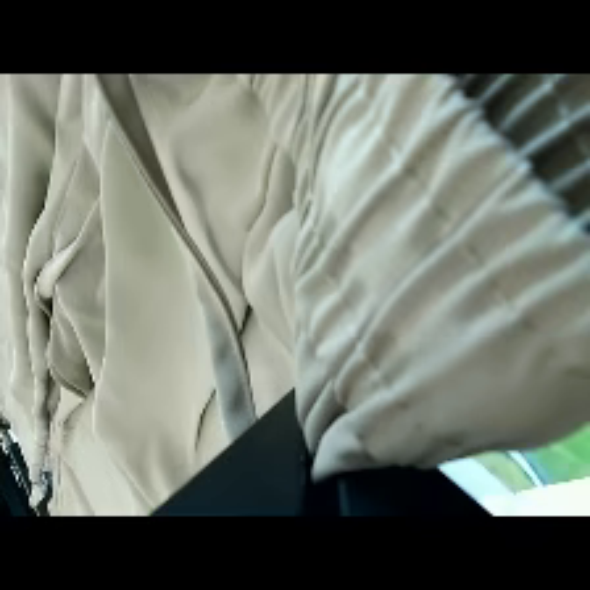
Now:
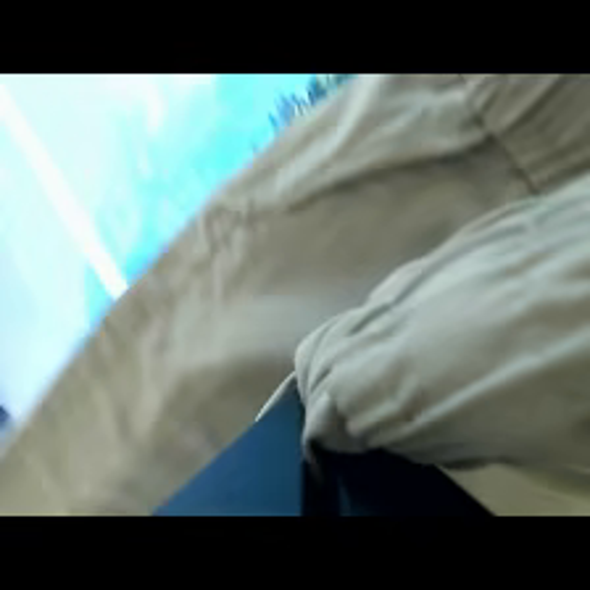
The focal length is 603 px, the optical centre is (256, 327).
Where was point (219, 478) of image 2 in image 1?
on the gripper
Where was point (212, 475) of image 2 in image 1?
on the gripper
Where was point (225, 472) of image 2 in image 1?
on the gripper
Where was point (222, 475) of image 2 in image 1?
on the gripper
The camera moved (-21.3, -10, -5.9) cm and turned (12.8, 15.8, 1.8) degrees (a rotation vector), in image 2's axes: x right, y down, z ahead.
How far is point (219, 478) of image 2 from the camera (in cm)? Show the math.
In image 1: it moves with the camera, so can't triangulate
Estimated depth ~ 11.4 cm
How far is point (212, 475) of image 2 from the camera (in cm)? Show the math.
In image 1: it moves with the camera, so can't triangulate
Estimated depth ~ 11.1 cm
